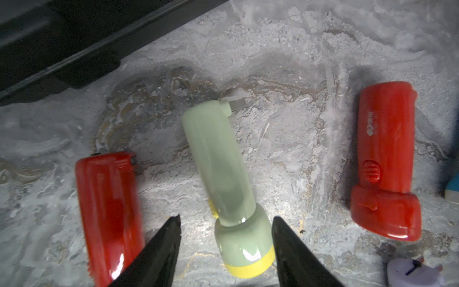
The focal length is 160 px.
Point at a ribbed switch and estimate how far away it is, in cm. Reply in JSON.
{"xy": [371, 171], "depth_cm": 13.9}
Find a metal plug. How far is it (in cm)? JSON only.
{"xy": [237, 104], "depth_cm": 14.9}
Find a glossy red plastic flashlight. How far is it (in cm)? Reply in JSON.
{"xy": [109, 211], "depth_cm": 11.2}
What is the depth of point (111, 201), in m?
0.112
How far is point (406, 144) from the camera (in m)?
0.133
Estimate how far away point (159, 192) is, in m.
0.146
